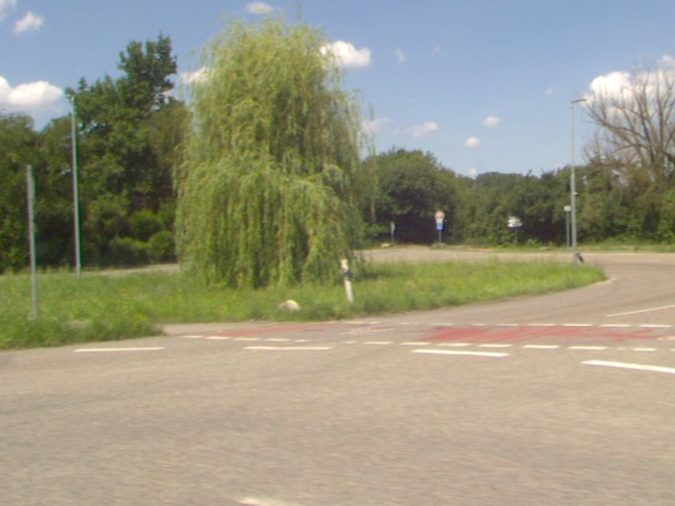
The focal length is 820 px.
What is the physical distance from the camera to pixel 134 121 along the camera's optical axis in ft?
195

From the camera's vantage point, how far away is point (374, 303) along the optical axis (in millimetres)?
18711

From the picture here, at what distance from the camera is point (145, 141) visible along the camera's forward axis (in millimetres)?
55849

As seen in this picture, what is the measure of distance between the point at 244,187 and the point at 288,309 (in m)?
8.88

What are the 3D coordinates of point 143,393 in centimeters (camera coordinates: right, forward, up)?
(-207, 906, -145)

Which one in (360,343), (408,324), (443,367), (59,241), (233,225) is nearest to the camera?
(443,367)

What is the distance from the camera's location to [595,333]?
12.9m

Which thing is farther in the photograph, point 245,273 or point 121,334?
point 245,273

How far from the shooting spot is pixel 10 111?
153 ft

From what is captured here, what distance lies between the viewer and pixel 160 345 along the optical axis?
14123mm

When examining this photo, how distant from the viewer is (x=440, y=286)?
895 inches

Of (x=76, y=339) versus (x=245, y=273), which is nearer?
(x=76, y=339)

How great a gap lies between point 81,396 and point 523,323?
903 centimetres

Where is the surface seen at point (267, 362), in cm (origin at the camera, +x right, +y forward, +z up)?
(-92, 1117, -142)

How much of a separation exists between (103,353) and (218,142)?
16.6 m

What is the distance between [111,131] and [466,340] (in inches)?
2029

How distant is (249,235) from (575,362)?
18.1 metres

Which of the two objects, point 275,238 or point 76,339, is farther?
point 275,238

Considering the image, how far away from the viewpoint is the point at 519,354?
423 inches

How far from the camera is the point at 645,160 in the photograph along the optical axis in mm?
65904

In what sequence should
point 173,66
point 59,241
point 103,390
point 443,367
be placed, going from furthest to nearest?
point 173,66
point 59,241
point 443,367
point 103,390

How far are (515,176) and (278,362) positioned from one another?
65625 millimetres

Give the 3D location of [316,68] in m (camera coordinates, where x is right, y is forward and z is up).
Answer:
(-0.69, 28.31, 6.12)
